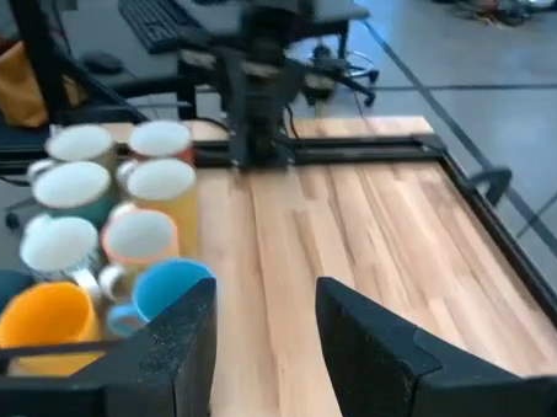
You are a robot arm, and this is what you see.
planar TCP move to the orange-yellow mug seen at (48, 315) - left: 21 cm and down: 18 cm
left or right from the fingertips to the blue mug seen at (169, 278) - left
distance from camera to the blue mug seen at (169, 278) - 44 cm
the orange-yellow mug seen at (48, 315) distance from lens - 41 cm
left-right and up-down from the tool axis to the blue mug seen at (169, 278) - left: 9 cm and down: 15 cm
